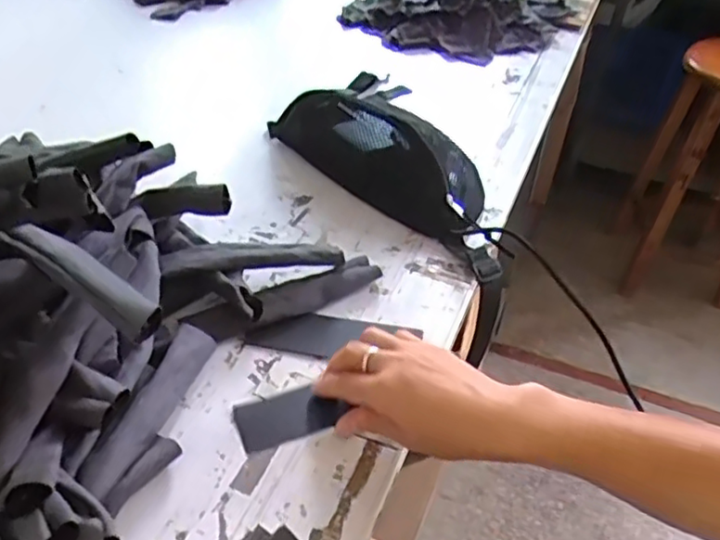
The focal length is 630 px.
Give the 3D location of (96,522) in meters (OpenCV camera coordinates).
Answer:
(-0.154, 0.148, 0.371)

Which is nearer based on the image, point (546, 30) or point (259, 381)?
point (259, 381)

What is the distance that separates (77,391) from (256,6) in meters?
0.968

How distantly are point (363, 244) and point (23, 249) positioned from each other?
33.8 cm

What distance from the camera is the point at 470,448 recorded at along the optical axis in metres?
0.423

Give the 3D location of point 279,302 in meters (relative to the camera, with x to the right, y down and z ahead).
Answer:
(-0.071, 0.028, 0.561)

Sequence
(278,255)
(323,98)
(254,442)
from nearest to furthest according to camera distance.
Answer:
(254,442) < (278,255) < (323,98)

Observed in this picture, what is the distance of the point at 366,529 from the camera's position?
431 mm

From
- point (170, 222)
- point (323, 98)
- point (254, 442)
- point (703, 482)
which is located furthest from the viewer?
point (323, 98)

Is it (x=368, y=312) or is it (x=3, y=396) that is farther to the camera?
(x=368, y=312)

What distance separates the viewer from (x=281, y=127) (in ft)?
2.622

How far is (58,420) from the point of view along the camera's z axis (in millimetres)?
419

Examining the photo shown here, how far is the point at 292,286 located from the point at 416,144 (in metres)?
0.223

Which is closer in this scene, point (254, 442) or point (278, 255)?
point (254, 442)

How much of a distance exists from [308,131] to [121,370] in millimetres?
423

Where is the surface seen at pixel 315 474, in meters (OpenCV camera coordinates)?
(-0.032, 0.147, 0.455)

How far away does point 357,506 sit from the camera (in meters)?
0.440

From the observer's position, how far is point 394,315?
1.918 feet

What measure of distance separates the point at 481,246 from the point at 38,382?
1.365 ft

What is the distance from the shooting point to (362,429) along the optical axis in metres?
0.468

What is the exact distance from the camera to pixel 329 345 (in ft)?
1.887

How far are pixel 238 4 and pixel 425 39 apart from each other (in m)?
0.388

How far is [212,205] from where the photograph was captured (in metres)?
0.601
